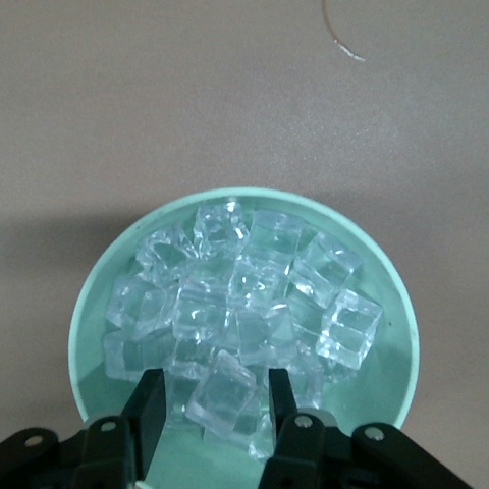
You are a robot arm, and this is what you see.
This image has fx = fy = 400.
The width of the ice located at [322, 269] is 2.2cm.
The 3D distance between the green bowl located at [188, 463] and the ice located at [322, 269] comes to 10.3cm.
